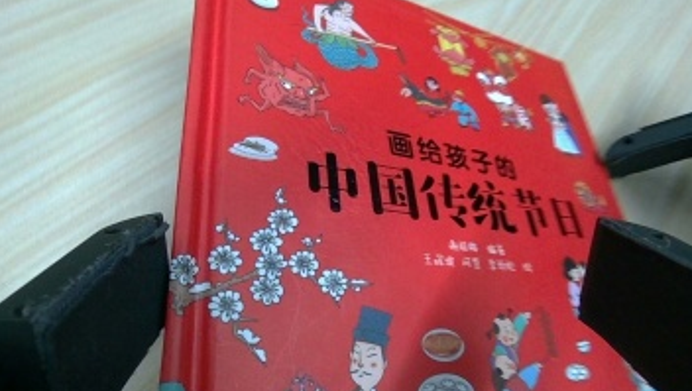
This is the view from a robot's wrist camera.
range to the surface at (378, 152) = 4.8 inches
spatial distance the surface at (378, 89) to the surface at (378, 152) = 1.0 inches
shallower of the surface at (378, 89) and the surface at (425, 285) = The surface at (425, 285)
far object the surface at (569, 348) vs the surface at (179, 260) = The surface at (569, 348)
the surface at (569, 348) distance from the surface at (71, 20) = 8.7 inches
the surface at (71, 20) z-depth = 7.0 inches
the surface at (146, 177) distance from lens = 6.0 inches
